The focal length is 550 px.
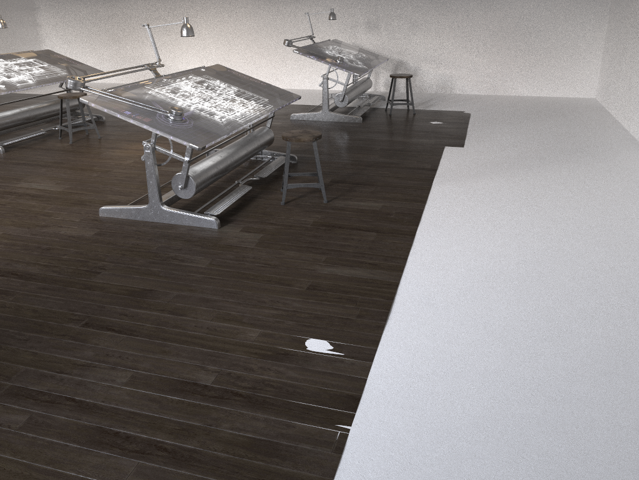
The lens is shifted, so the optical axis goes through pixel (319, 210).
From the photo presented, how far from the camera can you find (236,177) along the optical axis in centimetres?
502

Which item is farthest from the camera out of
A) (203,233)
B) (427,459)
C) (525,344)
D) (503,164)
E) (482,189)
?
(503,164)

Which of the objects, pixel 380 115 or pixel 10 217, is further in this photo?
pixel 380 115

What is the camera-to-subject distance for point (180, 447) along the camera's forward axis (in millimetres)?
1987

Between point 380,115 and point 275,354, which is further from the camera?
point 380,115

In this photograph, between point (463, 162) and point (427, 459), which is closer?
point (427, 459)

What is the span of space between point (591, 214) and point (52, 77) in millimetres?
6054

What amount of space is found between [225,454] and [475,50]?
828 centimetres

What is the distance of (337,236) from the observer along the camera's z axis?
12.2 feet

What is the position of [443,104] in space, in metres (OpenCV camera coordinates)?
(1.86, -1.60, 8.31)

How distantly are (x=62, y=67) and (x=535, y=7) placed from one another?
6860mm

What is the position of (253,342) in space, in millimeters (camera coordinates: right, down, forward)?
(-311, 616, 2590)

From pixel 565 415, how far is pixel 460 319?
2.38 ft

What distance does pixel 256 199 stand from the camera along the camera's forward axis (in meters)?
4.45

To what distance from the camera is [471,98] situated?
879 centimetres

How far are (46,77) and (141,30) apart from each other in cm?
430

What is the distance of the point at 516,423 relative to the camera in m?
2.08

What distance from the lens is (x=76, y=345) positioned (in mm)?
2581

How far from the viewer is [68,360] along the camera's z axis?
8.12 feet

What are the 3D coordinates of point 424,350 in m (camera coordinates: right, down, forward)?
(0.48, 0.63, 2.52)

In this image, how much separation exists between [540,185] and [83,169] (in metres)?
4.20

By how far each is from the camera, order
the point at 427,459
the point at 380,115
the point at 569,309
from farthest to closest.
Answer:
1. the point at 380,115
2. the point at 569,309
3. the point at 427,459

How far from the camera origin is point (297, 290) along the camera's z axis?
3.05 metres
